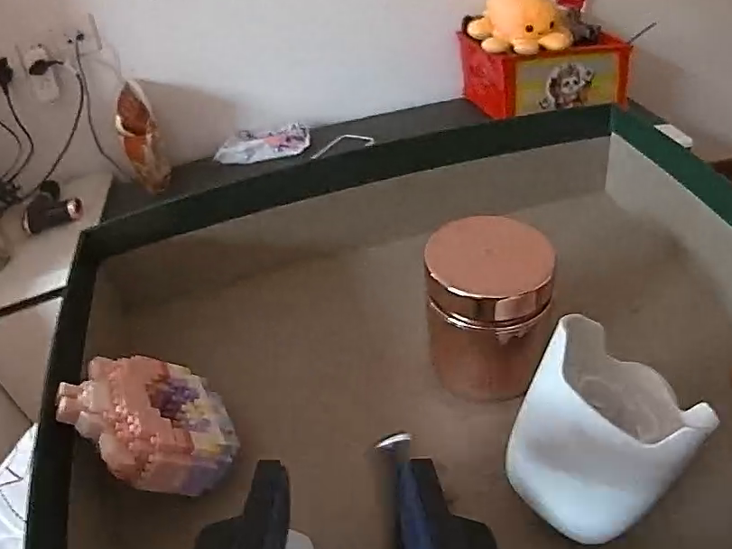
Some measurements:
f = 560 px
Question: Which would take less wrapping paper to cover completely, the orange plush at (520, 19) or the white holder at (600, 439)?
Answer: The white holder

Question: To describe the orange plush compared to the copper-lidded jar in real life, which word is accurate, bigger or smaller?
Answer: Bigger

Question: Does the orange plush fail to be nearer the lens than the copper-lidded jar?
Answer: Yes

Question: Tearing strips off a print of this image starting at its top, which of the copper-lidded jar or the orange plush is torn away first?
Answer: The orange plush

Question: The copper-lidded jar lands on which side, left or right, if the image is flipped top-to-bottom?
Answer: Right

